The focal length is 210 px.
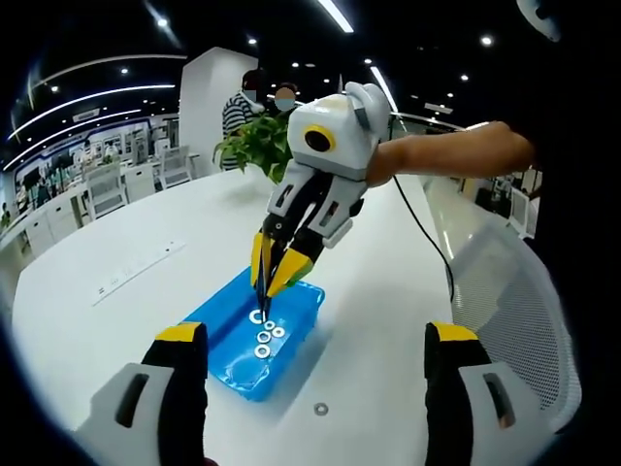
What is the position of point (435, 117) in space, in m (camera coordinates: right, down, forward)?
(3.355, -3.252, 4.329)

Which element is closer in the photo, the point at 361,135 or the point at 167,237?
the point at 361,135

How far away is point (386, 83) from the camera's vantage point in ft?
11.940

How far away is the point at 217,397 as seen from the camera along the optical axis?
15.4 centimetres

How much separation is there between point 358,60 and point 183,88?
330.8cm

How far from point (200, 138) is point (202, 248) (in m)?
3.074

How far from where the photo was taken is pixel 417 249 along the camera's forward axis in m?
0.474

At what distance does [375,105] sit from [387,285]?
0.998ft

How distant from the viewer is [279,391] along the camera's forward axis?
0.579 feet

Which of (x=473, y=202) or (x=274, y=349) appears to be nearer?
(x=274, y=349)

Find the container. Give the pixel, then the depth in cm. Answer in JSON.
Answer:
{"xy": [224, 335], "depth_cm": 23.2}

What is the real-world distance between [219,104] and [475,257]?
3527mm

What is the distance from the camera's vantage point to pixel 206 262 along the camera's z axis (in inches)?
14.64

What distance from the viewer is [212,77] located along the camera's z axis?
85.33 inches

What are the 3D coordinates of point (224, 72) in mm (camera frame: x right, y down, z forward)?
(-1452, -2601, 2281)

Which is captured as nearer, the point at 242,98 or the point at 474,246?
the point at 474,246

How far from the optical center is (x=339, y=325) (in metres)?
0.271

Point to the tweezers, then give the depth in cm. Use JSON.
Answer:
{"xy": [263, 290], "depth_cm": 17.1}

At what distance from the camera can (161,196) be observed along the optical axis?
74.2 centimetres
